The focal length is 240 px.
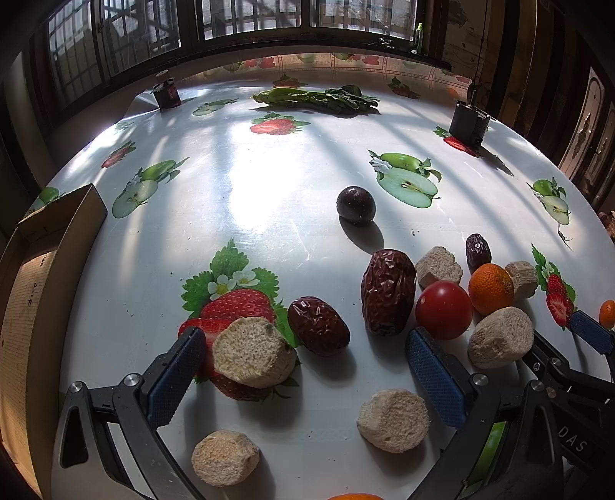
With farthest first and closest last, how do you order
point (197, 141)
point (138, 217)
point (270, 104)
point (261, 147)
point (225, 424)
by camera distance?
point (270, 104) → point (197, 141) → point (261, 147) → point (138, 217) → point (225, 424)

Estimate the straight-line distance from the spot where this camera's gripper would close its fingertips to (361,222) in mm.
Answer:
73

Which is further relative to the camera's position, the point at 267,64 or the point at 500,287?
the point at 267,64

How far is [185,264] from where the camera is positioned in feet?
0.46

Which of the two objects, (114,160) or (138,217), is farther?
(114,160)

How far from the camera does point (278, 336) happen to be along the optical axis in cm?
9.1

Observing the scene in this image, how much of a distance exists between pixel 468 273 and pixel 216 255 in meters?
0.17

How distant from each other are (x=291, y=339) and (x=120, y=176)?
29.2 centimetres

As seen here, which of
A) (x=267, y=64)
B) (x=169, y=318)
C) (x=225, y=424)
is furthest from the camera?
(x=267, y=64)

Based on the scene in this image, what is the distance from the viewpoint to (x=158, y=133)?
29.1 centimetres

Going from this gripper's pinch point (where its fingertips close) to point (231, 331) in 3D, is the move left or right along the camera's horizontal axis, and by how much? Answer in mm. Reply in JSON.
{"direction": "left", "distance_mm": 32}

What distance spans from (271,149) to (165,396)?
0.23 meters

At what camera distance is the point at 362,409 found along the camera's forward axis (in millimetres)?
89

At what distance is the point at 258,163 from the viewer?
0.674ft

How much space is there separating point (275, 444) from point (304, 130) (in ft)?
0.95

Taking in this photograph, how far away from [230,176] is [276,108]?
8.00 inches

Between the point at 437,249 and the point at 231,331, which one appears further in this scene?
the point at 437,249

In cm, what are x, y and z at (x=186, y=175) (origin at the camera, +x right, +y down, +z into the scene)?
(-11.8, -8.2, 20.0)

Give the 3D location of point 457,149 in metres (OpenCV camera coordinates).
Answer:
(0.207, -0.152, 0.251)

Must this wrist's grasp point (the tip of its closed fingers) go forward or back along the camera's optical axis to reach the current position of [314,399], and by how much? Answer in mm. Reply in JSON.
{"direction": "back", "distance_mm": 36}

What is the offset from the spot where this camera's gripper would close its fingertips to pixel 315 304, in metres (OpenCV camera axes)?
(0.004, -0.014, -0.025)

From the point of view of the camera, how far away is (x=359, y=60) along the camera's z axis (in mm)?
395

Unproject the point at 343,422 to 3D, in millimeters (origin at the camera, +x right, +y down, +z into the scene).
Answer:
(17, 74, 88)

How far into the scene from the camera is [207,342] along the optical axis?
11.0cm

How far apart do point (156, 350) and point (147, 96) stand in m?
0.66

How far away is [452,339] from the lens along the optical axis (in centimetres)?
10.9

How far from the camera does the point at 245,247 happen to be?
0.15m
